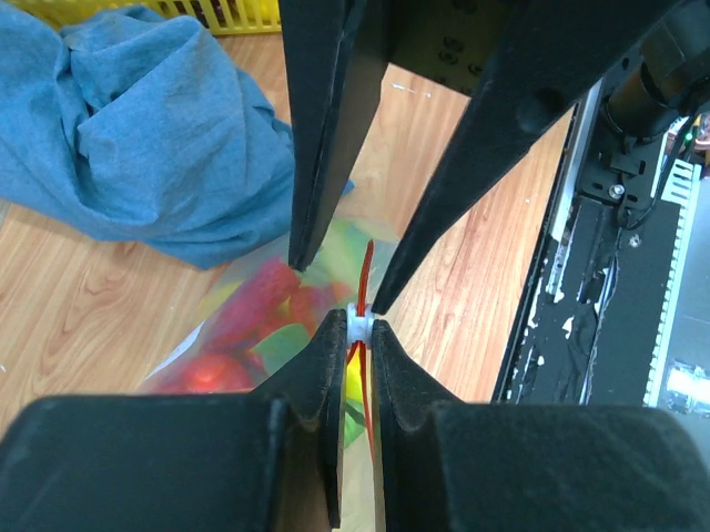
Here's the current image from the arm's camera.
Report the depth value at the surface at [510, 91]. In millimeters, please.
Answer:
86 mm
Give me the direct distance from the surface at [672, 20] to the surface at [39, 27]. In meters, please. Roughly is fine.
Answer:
0.45 m
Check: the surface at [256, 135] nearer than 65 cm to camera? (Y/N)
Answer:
Y
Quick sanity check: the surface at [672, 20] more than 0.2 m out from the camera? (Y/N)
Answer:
Y
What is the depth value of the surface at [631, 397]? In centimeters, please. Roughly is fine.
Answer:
38 cm
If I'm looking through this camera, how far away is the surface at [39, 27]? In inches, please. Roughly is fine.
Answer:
11 in
